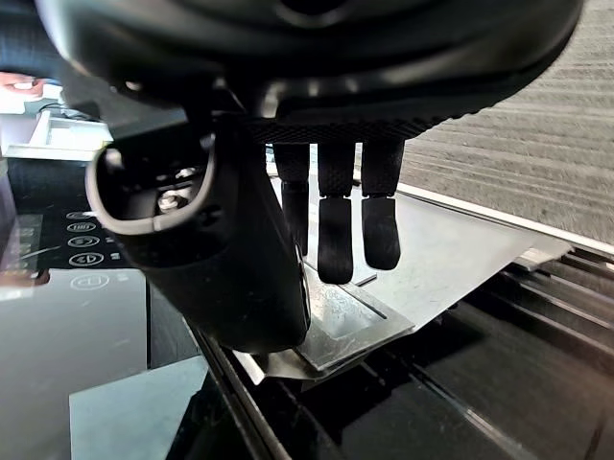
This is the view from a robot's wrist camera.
From the lens, the surface at (348,119) is about six centimetres away.
From the lens, the surface at (11,344) is about thirteen centimetres away.
From the lens, the surface at (271,194) is about seven centimetres away.
From the lens, the surface at (500,335) is about sixteen centimetres away.
From the lens, the surface at (233,341) is about eight centimetres away.
From the lens, the surface at (392,188) is about thirteen centimetres away.
From the lens, the surface at (178,36) is about four centimetres away.
The segment joining the surface at (11,344) and the surface at (348,119) has a length of eighteen centimetres.
